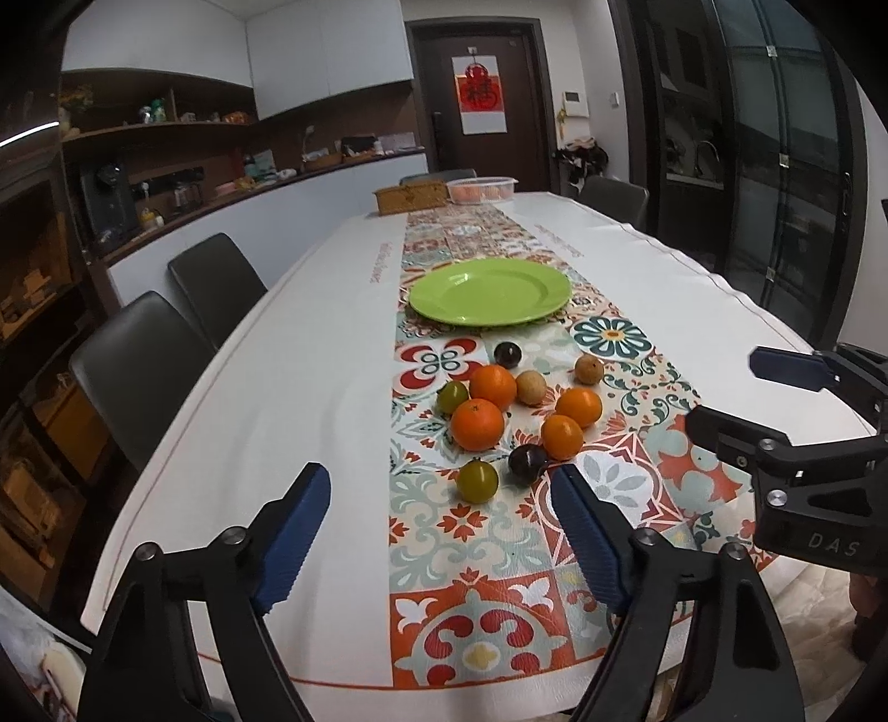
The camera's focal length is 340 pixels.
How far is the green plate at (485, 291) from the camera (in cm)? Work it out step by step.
Actual size ≈ 21.4 cm
Opposite edges: (410, 292), (570, 292)
Apparent size = 570 - 410 = 160 px
Depth = focal length * actual size / apparent size = 340 * 21.4 / 160 = 45.5 cm
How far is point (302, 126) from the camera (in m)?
1.757
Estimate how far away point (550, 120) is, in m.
1.848
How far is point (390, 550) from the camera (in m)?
0.198
